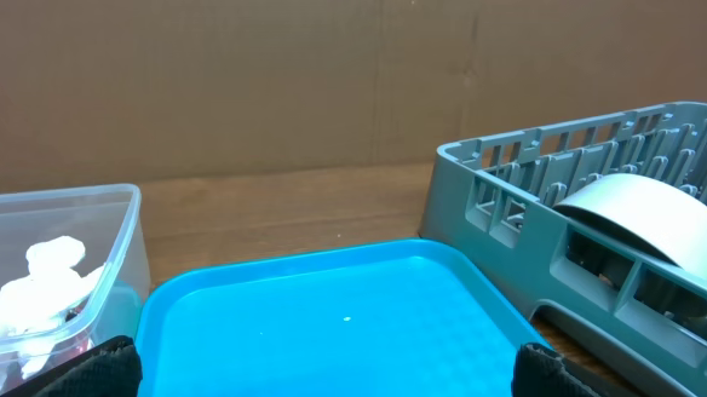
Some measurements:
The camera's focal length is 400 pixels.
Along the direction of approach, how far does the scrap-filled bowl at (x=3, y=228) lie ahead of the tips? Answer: 22.1 cm
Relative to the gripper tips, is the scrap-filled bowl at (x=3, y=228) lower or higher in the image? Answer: higher
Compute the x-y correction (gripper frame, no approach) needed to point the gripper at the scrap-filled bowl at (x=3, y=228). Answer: 27.5 cm to the left, 8.0 cm down
